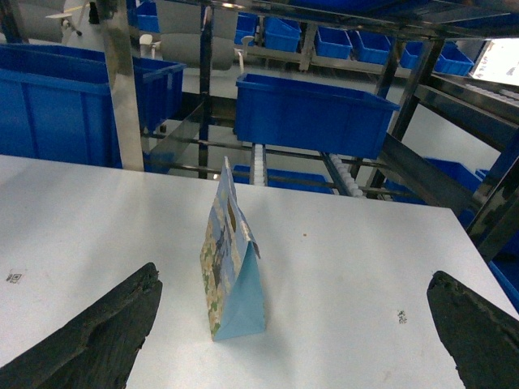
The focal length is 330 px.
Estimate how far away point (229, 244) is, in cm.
31.1
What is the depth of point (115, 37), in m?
0.431
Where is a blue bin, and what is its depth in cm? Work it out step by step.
Position in the image: (280, 111)
Endpoints: (236, 106), (387, 127)
Size in pixels = √((387 - 236)² + (127 - 106)²) = 152 px
Real size ≈ 44.2 cm
Distance from the camera = focal length × real size / size in pixels = 330 × 44.2 / 152 = 96.0 cm
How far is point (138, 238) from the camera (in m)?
0.442
